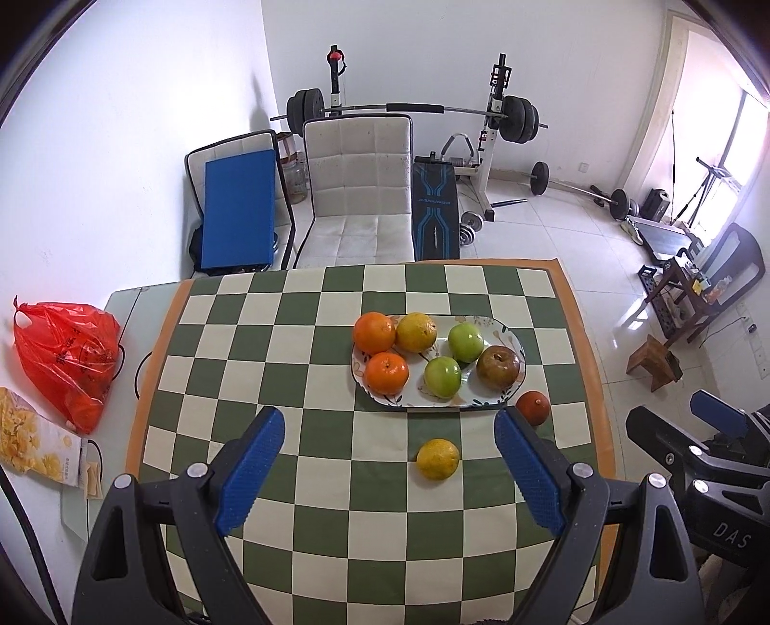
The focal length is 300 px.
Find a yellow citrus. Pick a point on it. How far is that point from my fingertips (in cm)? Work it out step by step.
Where the fingertips would meet: at (387, 403), depth: about 13.1 cm
Yellow citrus: at (417, 332), depth: about 41.7 cm
Forward = object depth - fingertip depth = 41.7 - 13.1 = 28.6 cm
Right of the fingertips: about 4.2 cm
Down from the fingertips: about -2.7 cm
Distance = sqrt(forward^2 + right^2 + down^2) = sqrt(28.6^2 + 4.2^2 + (-2.7)^2) = 29.0 cm
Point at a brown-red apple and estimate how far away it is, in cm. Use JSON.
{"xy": [498, 367], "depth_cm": 38.4}
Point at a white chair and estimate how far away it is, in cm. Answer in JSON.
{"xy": [359, 193], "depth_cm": 104.3}
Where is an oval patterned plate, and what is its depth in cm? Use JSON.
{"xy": [486, 404], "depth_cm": 39.2}
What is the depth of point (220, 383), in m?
0.439
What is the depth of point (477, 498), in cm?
34.5
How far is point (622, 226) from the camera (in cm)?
184.9
